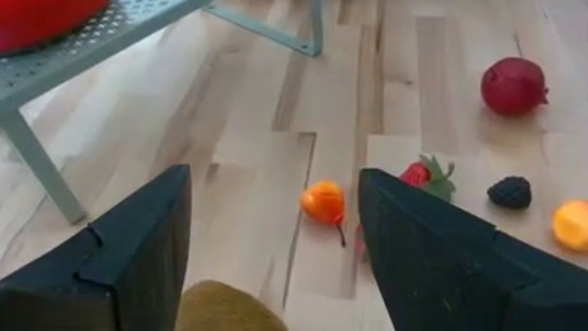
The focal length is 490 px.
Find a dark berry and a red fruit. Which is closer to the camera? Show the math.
Dark berry: pixel (510, 194), depth ~ 33.3 cm
Red fruit: pixel (514, 80), depth ~ 38.6 cm
Depths: 33.3 < 38.6
Closer to the camera: dark berry
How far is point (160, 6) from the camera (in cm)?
38.1
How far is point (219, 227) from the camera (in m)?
0.38
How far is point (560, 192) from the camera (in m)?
0.34
